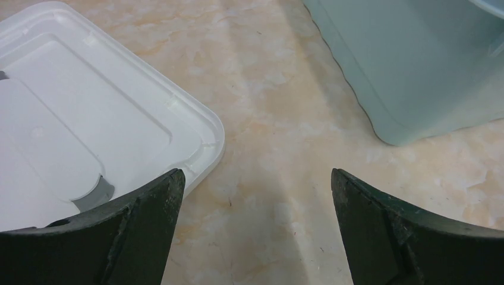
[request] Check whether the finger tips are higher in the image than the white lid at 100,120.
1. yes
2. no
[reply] 2
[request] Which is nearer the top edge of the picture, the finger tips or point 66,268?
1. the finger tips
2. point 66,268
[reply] 1
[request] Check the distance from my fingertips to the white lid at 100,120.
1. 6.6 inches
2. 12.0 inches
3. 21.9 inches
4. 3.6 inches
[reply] 1
